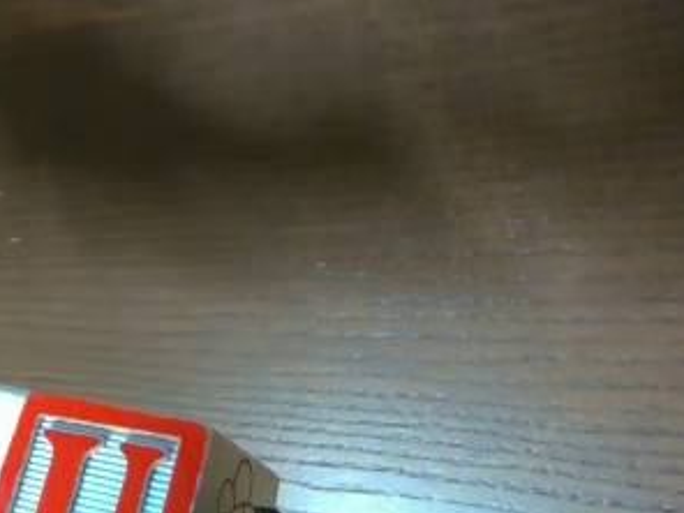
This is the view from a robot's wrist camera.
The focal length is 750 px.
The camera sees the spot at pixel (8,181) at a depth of 239 mm.
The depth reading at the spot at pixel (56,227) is 233 mm.
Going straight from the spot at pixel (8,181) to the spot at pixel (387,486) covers 155 mm.
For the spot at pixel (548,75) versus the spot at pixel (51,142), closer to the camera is the spot at pixel (548,75).
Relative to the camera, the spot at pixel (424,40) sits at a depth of 204 mm.
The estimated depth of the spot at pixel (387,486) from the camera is 204 mm.
